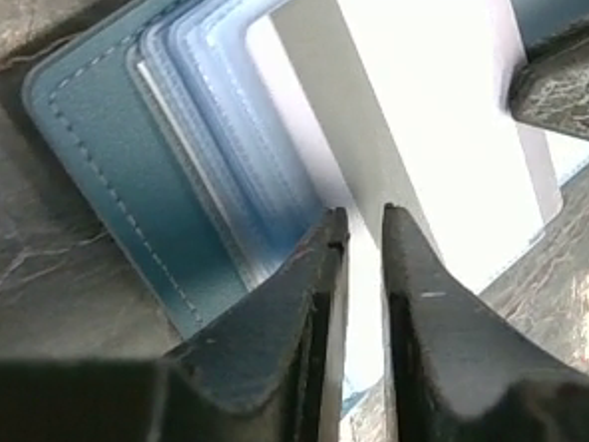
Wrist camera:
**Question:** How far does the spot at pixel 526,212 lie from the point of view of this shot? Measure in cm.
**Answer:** 17.9cm.

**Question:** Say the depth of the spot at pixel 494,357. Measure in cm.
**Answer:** 8.0cm.

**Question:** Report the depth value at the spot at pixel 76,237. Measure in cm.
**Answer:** 13.2cm.

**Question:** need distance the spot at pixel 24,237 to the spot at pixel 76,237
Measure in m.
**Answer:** 0.008m.

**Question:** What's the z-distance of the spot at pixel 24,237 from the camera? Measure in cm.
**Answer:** 12.7cm.

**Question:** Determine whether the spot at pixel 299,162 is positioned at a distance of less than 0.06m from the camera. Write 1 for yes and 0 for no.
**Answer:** 0

